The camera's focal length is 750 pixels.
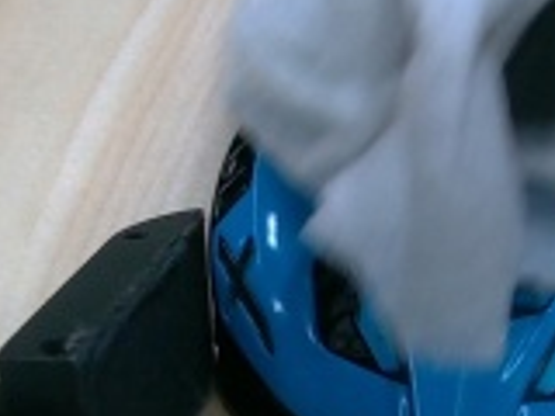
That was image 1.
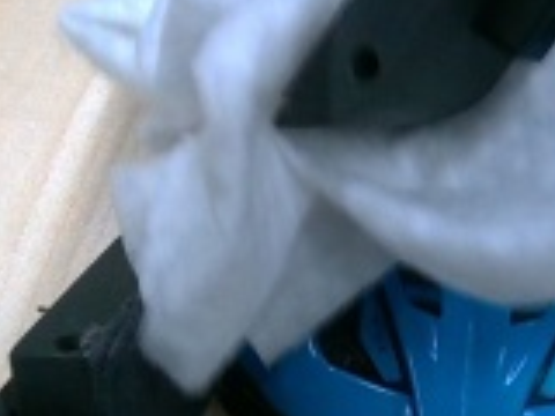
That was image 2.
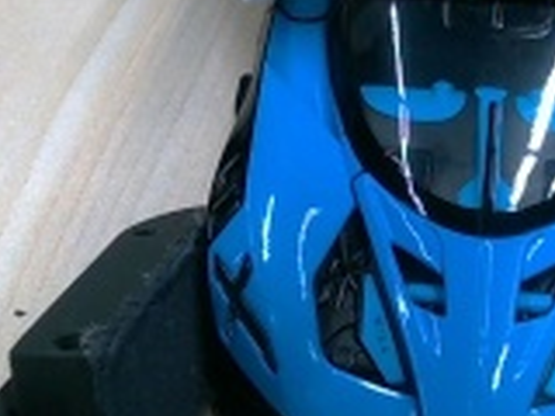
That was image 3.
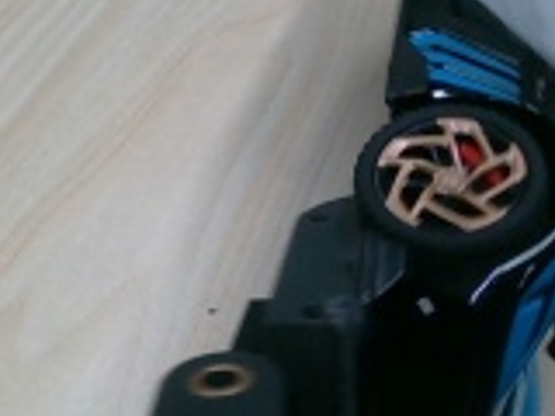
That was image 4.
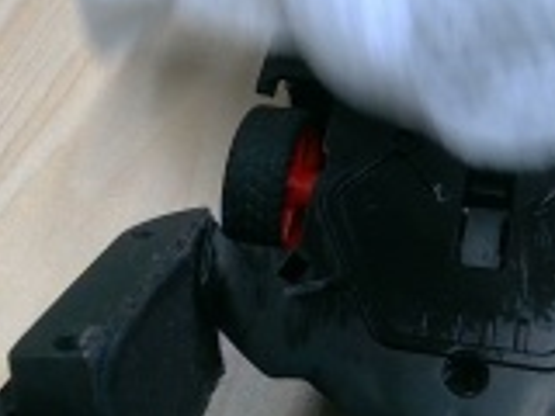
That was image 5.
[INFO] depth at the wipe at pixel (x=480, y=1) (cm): 7.9
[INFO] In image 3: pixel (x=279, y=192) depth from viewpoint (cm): 8.3
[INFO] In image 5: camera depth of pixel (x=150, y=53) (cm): 16.5
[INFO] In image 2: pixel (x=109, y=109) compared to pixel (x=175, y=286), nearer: pixel (x=175, y=286)
